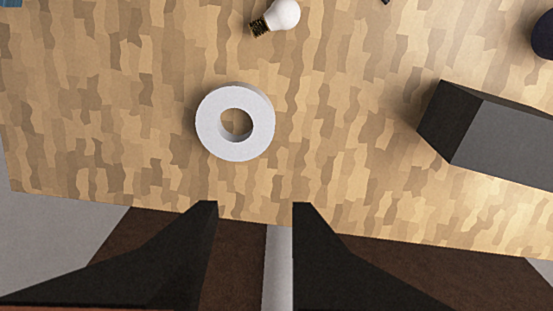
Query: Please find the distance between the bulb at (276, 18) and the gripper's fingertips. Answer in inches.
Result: Right now, the bulb at (276, 18) is 7.7 inches from the gripper tips.
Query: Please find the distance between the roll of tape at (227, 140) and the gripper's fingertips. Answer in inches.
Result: Right now, the roll of tape at (227, 140) is 8.0 inches from the gripper tips.
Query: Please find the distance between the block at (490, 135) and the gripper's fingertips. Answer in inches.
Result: Right now, the block at (490, 135) is 8.3 inches from the gripper tips.
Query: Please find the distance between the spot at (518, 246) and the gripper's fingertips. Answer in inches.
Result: Right now, the spot at (518, 246) is 15.0 inches from the gripper tips.
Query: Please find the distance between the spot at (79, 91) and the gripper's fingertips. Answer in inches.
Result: Right now, the spot at (79, 91) is 10.8 inches from the gripper tips.
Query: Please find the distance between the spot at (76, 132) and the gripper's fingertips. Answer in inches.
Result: Right now, the spot at (76, 132) is 11.2 inches from the gripper tips.
